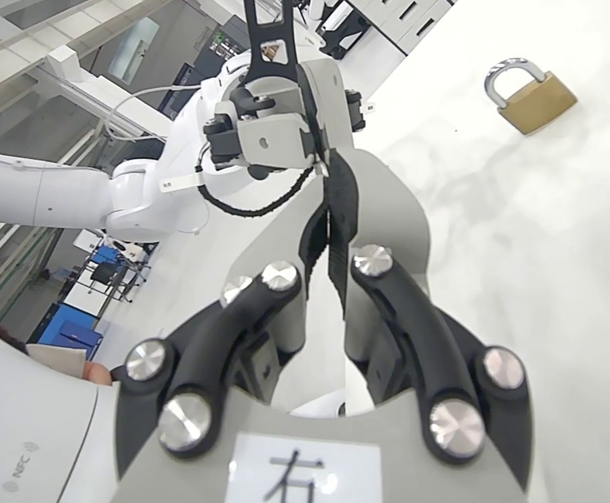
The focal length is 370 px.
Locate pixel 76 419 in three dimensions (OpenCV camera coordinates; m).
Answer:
(-0.219, 0.161, 0.388)

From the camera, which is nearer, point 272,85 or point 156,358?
point 156,358

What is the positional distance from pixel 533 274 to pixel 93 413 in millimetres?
418

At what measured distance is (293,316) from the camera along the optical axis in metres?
0.09

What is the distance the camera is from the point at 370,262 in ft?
0.28

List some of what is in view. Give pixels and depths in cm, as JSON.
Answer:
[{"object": "blocky brass padlock", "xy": [533, 99], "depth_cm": 24.7}]

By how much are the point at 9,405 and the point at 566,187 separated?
19.23 inches

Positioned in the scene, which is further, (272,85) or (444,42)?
(444,42)

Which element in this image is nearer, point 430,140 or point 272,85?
point 272,85

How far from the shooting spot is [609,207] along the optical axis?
0.661 feet

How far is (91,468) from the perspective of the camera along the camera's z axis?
361mm

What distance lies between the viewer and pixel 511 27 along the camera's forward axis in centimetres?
33.8

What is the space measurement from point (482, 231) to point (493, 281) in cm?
4.2

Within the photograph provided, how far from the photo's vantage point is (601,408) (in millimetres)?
176

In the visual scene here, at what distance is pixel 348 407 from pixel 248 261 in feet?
0.87

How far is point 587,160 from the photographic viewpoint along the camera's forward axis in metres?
0.22

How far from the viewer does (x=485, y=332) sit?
0.24 m

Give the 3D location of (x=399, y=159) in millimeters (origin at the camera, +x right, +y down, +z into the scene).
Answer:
(115, -110, 425)
